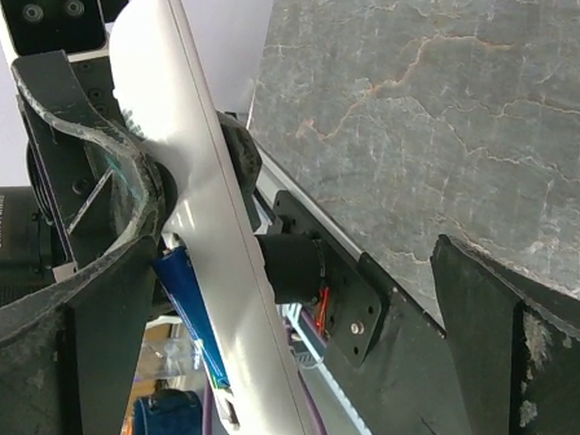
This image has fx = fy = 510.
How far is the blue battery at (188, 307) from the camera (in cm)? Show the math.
Actual size ≈ 4.3 cm
Edges: (168, 253), (220, 388)
Apparent size = sqrt((220 - 168)^2 + (388 - 253)^2) = 145 px
Distance from the camera = focal length * actual size / apparent size = 510 * 4.3 / 145 = 15.1 cm
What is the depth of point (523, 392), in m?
0.092
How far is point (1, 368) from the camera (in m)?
0.073
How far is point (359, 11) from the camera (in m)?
0.436
